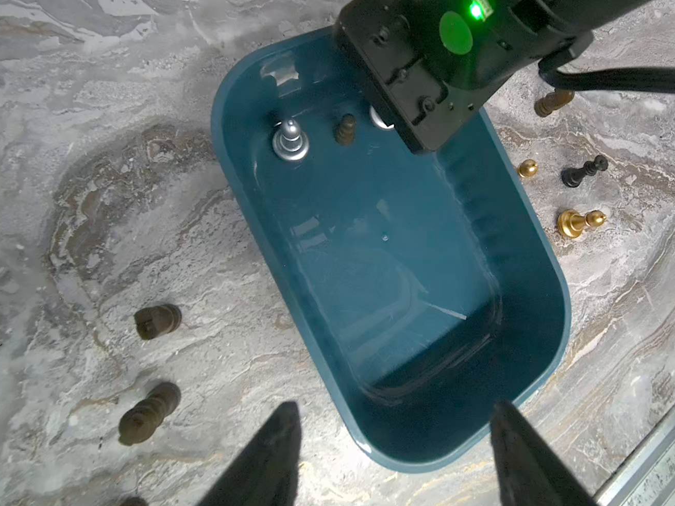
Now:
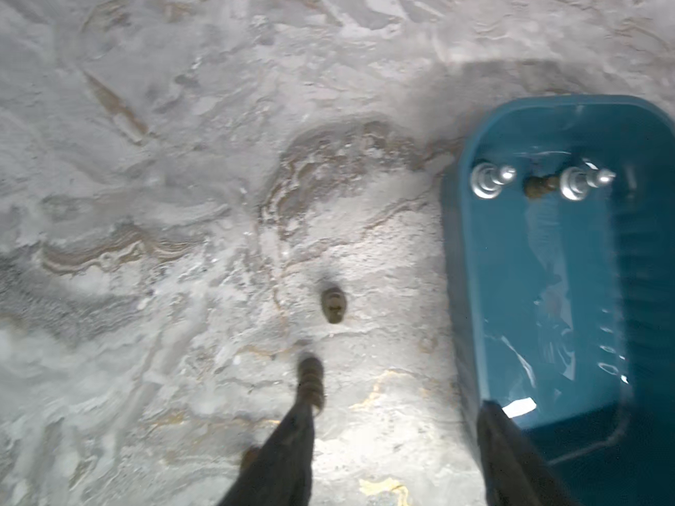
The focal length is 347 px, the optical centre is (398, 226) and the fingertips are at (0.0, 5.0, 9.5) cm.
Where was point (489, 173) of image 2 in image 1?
[284, 133]
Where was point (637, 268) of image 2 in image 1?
[462, 171]
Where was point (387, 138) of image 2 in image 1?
[174, 137]
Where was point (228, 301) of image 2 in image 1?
[40, 365]
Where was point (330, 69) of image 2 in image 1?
[83, 89]
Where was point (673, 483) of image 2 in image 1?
[539, 344]
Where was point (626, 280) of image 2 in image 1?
[460, 186]
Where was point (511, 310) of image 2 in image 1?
[361, 254]
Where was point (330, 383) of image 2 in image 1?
[191, 400]
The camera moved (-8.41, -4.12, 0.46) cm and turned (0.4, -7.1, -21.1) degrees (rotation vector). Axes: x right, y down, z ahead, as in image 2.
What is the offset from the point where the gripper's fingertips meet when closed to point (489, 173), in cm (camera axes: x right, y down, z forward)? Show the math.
In image 1: (284, 133)
Lens distortion: small
With the camera's turn undone = (284, 133) rotated by (-0.4, 7.1, 21.1) degrees = (368, 112)
Shift in x = 368 - 489 = -121 px
Pixels from centre = 368 - 398 = -30 px
Depth = (focal length × move right - pixels from centre × move ahead) / shift = (347 × (-8.41) - (-30) × 0.46) / (-121) = (-2918.27 - (-13.8)) / (-121) = -2904.47 / (-121) = 24.0 cm
Right of the camera ≈ 6.3 cm
Down from the camera ≈ -3.5 cm
Offset = (right, down, depth) - fingertips = (6.3, -3.5, 24.0) - (0.0, 5.0, 9.5) = (6.3, -8.5, 14.5) cm
Would the fingertips close on that exact spot? no
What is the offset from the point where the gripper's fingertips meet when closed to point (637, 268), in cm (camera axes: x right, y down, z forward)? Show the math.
In image 1: (462, 171)
Lens distortion: small
With the camera's turn undone = (462, 171) rotated by (-0.4, 7.1, 21.1) degrees = (523, 207)
Shift in x = 523 - 637 = -114 px
Pixels from centre = 523 - 398 = 125 px
Depth = (focal length × move right - pixels from centre × move ahead) / shift = (347 × (-8.41) - 125 × 0.46) / (-114) = (-2918.27 - 57.5) / (-114) = -2975.77 / (-114) = 26.1 cm
Right of the camera ≈ 18.1 cm
Down from the camera ≈ 3.0 cm
Offset = (right, down, depth) - fingertips = (18.1, 3.0, 26.1) - (0.0, 5.0, 9.5) = (18.1, -2.0, 16.6) cm
Would the fingertips close on that exact spot? no
